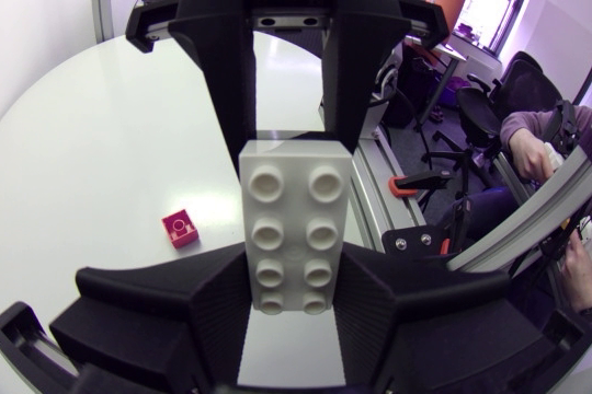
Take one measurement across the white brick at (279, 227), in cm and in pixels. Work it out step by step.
Real span ~ 3.3 cm
Endpoints: (245, 227), (344, 227)
Apparent span = 344 - 245 = 99 px
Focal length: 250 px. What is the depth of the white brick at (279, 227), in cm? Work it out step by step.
Distance from the camera = focal length * real span / apparent span = 250 * 3.3 / 99 = 8.3 cm
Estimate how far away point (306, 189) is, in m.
0.08
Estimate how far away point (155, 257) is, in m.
0.24
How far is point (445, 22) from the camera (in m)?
0.09
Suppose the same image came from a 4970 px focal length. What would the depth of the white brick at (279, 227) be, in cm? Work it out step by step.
Distance from the camera = focal length * real span / apparent span = 4970 * 3.3 / 99 = 165.7 cm
